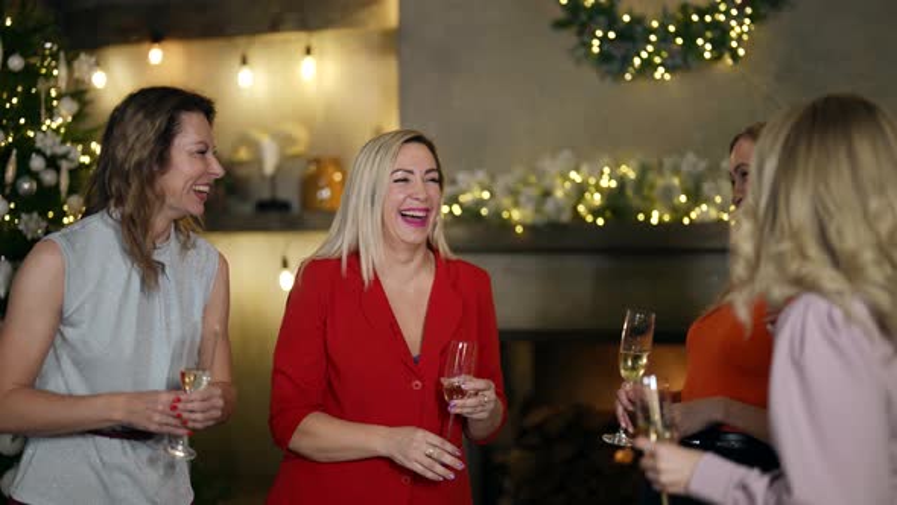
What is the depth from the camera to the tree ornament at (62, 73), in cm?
338.3
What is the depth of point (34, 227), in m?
3.182
